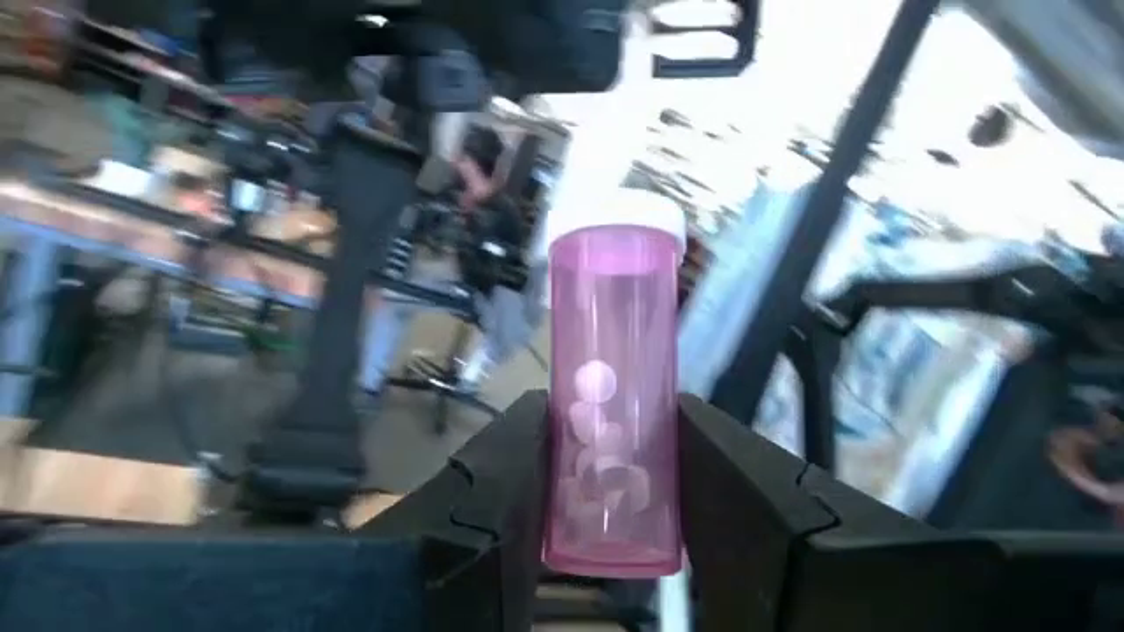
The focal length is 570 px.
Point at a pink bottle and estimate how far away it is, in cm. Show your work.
Location: (619, 243)
Opposite edges: (611, 576), (616, 199)
Apparent size = sqrt((616 - 611)**2 + (576 - 199)**2) = 377 px
Physical size ~ 6.4 cm
Distance from the camera = focal length * physical size / apparent size = 570 * 6.4 / 377 = 9.7 cm
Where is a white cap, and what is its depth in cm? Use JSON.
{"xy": [634, 208], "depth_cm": 10.1}
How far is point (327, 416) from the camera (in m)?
0.437
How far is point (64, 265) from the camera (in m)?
1.210
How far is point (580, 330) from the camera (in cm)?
9.9
